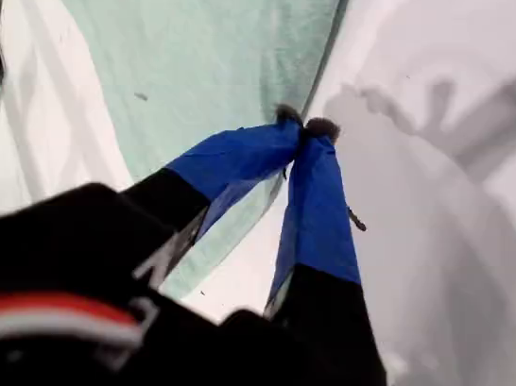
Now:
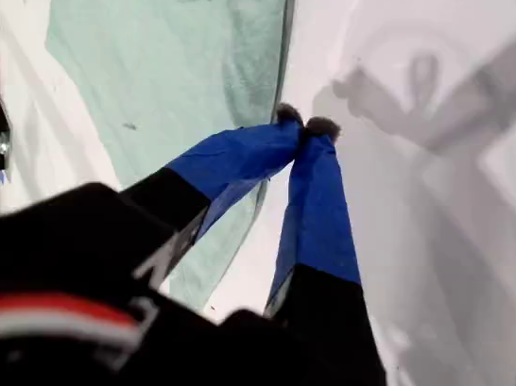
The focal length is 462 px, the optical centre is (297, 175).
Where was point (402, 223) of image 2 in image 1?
[423, 248]
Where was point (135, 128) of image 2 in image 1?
[146, 99]
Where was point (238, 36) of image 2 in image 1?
[282, 30]
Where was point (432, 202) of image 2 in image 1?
[460, 234]
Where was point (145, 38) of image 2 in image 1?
[174, 9]
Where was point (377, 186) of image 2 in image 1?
[403, 207]
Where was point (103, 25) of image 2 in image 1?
out of view
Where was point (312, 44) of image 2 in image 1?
[358, 52]
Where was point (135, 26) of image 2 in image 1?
out of view
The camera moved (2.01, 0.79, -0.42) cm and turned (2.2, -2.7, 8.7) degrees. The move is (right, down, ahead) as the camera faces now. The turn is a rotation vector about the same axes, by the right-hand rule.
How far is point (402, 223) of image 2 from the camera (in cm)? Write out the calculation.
Same point in image 1: (423, 248)
Lens distortion: small
Without the rotation = (423, 248) rotated by (-2.2, 2.7, -8.7) degrees = (459, 245)
Disparity in x = 459 - 402 = 57 px
Pixels from centre = 459 - 297 = 162 px
Depth = (focal length * move right - pixels from centre * move ahead) / disparity = (462 * 2.01 - 162 * (-0.42)) / 57 = (928.62 - (-68.04)) / 57 = 996.66 / 57 = 17.5 cm
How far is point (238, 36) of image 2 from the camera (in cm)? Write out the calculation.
Same point in image 1: (282, 30)
Lens distortion: small
Without the rotation = (282, 30) rotated by (-2.2, 2.7, -8.7) degrees = (284, 52)
Disparity in x = 284 - 238 = 46 px
Pixels from centre = 284 - 297 = -13 px
Depth = (focal length * move right - pixels from centre * move ahead) / disparity = (462 * 2.01 - (-13) * (-0.42)) / 46 = (928.62 - 5.46) / 46 = 923.16 / 46 = 20.1 cm
